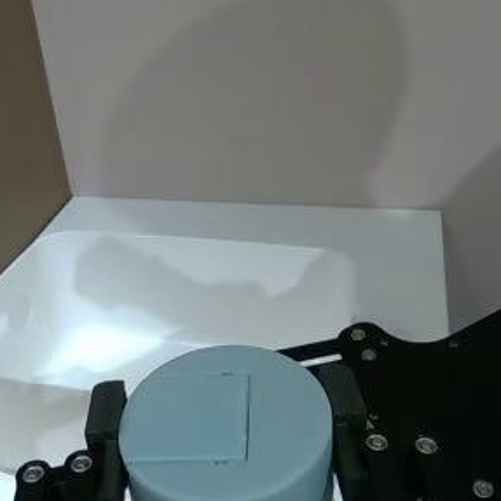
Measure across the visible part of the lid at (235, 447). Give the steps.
Real size ≈ 5.1 cm
Edge pixels: (121, 455), (330, 442)
Size in the image = √((330 − 121)² + (455 − 442)²) = 209 px
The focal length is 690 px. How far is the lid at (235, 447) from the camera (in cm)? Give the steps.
Depth = focal length × real size ÷ size in the image = 690 × 5.1 ÷ 209 = 16.8 cm
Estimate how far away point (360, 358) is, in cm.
25.3
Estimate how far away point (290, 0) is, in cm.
76.9
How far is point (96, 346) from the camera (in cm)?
67.6
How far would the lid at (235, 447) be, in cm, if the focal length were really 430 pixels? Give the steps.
Depth = focal length × real size ÷ size in the image = 430 × 5.1 ÷ 209 = 10.5 cm
